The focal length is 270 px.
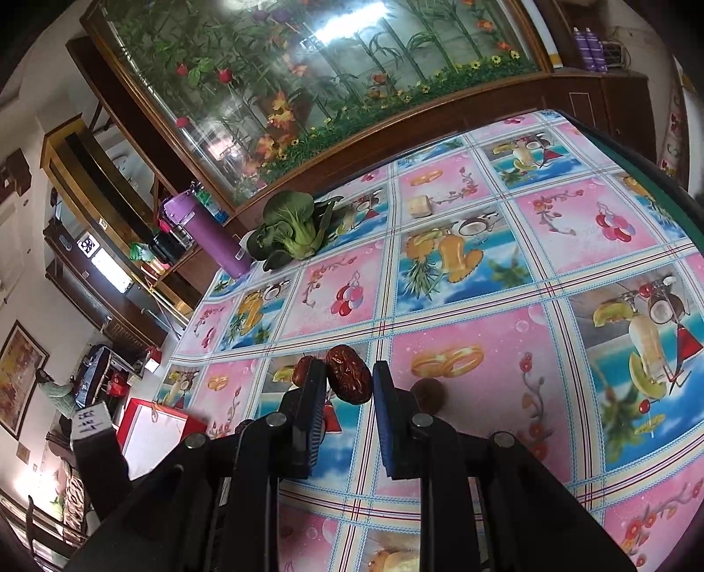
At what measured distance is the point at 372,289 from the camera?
0.908 ft

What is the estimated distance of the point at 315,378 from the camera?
0.103 meters

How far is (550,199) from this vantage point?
216mm

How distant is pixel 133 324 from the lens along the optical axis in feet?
9.054

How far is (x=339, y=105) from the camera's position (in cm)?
100.3

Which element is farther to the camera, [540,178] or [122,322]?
[122,322]

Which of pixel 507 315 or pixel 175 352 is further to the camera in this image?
pixel 175 352

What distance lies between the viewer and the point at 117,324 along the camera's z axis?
2.787 metres

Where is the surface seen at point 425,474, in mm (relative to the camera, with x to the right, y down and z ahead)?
(21, 48, 60)

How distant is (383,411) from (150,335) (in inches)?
156.25

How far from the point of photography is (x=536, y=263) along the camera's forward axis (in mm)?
185

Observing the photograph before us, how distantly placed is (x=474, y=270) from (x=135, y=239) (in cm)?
231.5

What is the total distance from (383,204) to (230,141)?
3.956 ft

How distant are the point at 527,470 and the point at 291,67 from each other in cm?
137.0

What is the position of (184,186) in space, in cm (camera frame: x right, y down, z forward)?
(-99.7, -67.3, 132.8)

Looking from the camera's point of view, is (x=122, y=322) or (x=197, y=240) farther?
(x=122, y=322)

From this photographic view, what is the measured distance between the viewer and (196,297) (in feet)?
6.692
